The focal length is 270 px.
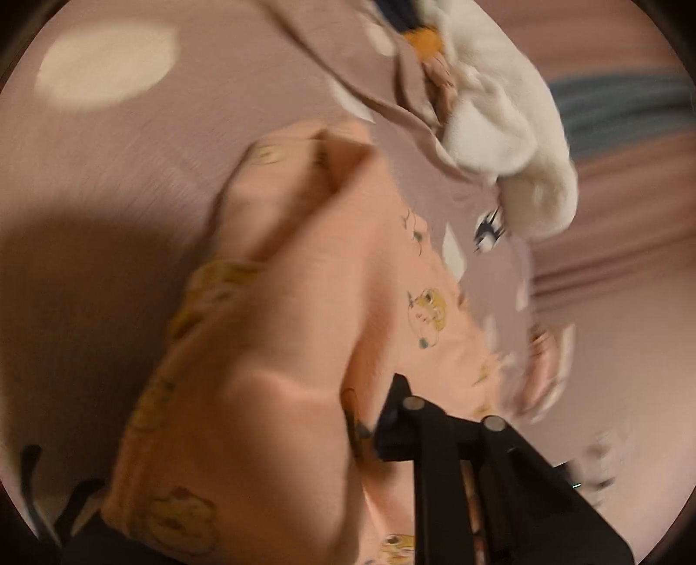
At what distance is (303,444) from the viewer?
0.055 meters

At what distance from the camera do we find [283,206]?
0.090 m

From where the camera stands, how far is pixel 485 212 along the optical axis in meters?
0.388

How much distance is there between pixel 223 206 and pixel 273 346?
5.0cm

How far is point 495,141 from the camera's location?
0.996ft

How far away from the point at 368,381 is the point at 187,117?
0.363ft

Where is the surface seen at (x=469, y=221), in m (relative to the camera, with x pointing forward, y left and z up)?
(0.368, -0.183, 0.095)

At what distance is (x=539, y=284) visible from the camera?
126.5cm

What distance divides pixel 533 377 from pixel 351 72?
76.9 cm

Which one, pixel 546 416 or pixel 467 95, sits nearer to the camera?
pixel 467 95

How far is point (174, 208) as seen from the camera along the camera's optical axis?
2.52 inches

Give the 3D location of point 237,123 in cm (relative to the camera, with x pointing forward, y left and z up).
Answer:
(8.8, 4.5, 6.6)

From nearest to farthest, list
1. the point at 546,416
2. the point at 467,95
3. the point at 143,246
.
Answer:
the point at 143,246, the point at 467,95, the point at 546,416

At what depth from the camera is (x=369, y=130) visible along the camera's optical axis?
7.42 inches

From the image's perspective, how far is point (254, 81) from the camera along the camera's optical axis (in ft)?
0.321

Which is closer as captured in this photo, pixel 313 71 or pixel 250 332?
pixel 250 332

